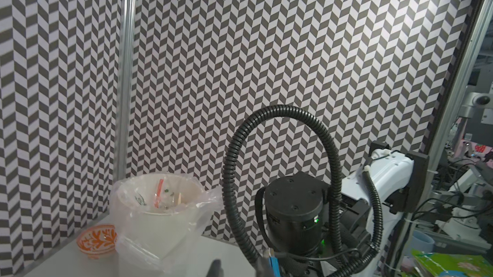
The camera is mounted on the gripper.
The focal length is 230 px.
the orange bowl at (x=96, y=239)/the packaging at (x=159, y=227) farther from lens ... The orange bowl.
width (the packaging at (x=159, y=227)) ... 191 mm.
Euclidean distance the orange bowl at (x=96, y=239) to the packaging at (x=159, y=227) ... 289 mm.
